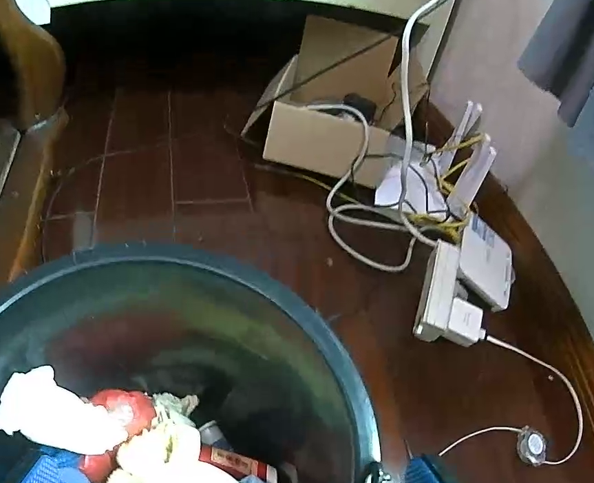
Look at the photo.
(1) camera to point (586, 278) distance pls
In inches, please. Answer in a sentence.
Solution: The estimated depth of point (586, 278) from the camera is 21.1in.
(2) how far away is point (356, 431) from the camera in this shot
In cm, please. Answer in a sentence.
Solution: From where the picture was taken, point (356, 431) is about 19.3cm away.
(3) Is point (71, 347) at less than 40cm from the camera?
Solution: Yep.
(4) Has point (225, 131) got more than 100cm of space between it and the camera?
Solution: Nope.
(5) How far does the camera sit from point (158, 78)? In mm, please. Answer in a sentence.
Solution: Point (158, 78) appears at a camera distance of 913mm.
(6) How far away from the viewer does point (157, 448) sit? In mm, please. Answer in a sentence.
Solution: The distance between the lens and point (157, 448) is 268mm.
